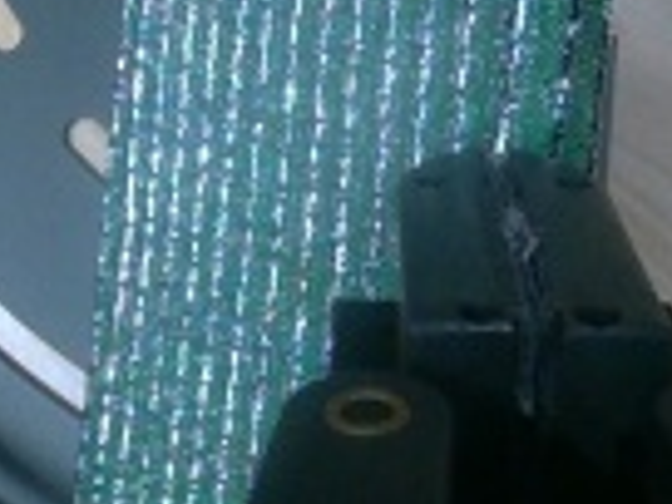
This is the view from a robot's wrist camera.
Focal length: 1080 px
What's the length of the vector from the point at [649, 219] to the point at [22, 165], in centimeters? 12.9 cm
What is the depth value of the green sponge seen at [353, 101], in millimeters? 147 mm
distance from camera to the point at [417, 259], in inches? 3.5 in
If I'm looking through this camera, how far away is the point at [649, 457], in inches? 2.9 in
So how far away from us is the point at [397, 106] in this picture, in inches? 5.5 in
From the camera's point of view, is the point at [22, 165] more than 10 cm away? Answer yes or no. yes
